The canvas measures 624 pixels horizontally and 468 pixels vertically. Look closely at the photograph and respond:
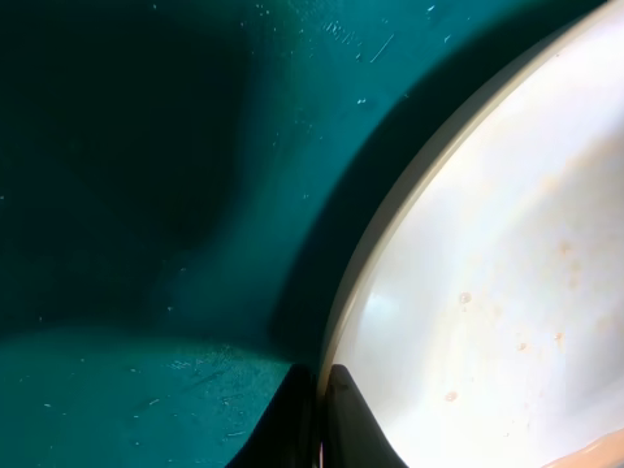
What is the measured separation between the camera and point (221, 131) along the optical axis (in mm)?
77

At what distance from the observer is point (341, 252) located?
9.2cm

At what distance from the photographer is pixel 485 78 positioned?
0.082 meters

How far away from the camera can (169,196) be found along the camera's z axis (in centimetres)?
8.0

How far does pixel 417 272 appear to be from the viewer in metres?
0.094

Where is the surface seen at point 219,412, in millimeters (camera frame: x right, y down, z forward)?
(-23, 45, 107)

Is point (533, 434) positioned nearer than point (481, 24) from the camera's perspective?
No

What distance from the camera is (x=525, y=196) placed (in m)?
0.095

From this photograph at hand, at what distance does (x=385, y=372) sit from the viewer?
0.103 metres

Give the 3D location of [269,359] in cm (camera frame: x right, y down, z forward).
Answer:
(-1.0, 3.1, 10.3)

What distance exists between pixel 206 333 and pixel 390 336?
0.043m

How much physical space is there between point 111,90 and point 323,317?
0.063 metres

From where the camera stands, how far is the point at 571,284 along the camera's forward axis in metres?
0.110

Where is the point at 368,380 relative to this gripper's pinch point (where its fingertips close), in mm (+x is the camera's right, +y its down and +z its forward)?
(13, 2, 8)

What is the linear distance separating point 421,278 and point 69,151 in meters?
0.074

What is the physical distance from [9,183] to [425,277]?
83 millimetres

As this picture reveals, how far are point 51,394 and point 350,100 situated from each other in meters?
0.089

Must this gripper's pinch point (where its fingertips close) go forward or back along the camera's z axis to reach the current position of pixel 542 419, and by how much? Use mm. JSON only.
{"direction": "forward", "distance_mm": 36}

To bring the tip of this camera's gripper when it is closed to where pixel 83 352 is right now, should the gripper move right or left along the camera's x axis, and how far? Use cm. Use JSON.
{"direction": "left", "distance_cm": 4.9}

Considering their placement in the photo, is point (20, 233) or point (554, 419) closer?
point (20, 233)

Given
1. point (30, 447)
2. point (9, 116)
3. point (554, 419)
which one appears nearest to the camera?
point (9, 116)

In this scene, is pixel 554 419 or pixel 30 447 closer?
pixel 30 447

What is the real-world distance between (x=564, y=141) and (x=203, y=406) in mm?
104

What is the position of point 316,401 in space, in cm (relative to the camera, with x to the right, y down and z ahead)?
(0.1, 3.5, 8.9)

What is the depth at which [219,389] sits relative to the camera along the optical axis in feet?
0.338

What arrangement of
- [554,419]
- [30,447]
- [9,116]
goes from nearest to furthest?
1. [9,116]
2. [30,447]
3. [554,419]

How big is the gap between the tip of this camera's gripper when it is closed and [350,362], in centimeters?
1.0
